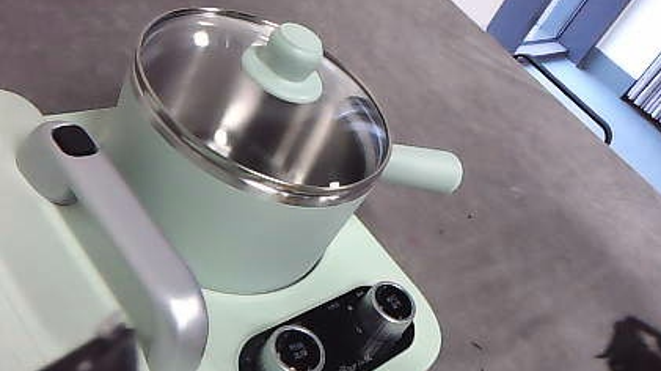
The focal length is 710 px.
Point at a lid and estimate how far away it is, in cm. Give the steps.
Pixel: (244, 91)
Edge pixels: (134, 64), (389, 144)
Span in pixels = √((389 - 134)² + (144 - 64)²) = 267 px
True span ≈ 15.3 cm
Distance from the camera = focal length × true span / span in pixels = 710 × 15.3 / 267 = 40.7 cm
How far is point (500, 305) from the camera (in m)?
0.61
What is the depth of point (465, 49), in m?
0.98
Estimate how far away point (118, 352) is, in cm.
11.5
